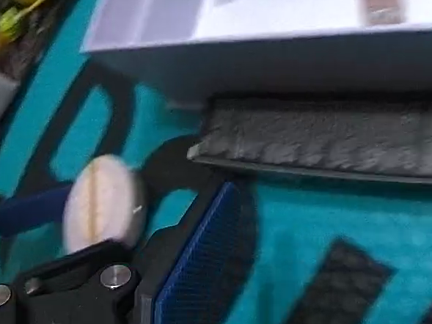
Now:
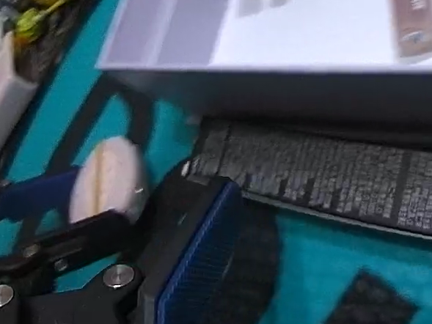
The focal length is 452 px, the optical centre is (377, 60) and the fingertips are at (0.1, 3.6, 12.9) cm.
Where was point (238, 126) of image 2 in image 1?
[216, 99]
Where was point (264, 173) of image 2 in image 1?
[241, 139]
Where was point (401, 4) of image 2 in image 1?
out of view
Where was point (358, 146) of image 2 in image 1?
[330, 115]
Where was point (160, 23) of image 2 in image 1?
[143, 6]
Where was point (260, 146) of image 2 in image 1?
[237, 115]
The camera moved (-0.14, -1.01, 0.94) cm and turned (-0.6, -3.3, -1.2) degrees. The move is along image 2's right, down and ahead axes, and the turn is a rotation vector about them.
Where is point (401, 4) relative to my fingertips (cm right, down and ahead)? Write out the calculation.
Same point in image 1: out of view, so can't triangulate
Estimated depth ≈ 15.9 cm
Right of the camera = (x - centre x) × depth / focal length = (401 - 377) × 15.9 / 452 = 0.8 cm
Down from the camera = (y - centre y) × depth / focal length = (4 - 60) × 15.9 / 452 = -2.0 cm
Offset = (right, down, depth) - fingertips = (0.8, -2.0, 15.9) - (0.1, 3.6, 12.9) = (0.7, -5.6, 3.0) cm
Is that point where the fingertips would close? no
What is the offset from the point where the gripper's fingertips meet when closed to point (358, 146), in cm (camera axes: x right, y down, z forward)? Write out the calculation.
Same point in image 1: (330, 115)
Lens distortion: small
Without the rotation = (330, 115) rotated by (0.6, 3.3, 1.2) degrees = (355, 109)
Shift in y = 109 - 146 = -37 px
Pixels from centre = 109 - 60 = 49 px
Depth = (focal length × move down - pixels from centre × move ahead) / shift = (452 × (-1.01) - 49 × 0.94) / (-37) = (-456.52 - 46.06) / (-37) = -502.58 / (-37) = 13.6 cm
Right of the camera = (x - centre x) × depth / focal length = (358 - 377) × 13.6 / 452 = -0.6 cm
Down from the camera = (y - centre y) × depth / focal length = (146 - 60) × 13.6 / 452 = 2.6 cm
Offset = (right, down, depth) - fingertips = (-0.6, 2.6, 13.6) - (0.1, 3.6, 12.9) = (-0.7, -1.0, 0.7) cm
Is that point where the fingertips would close? maybe
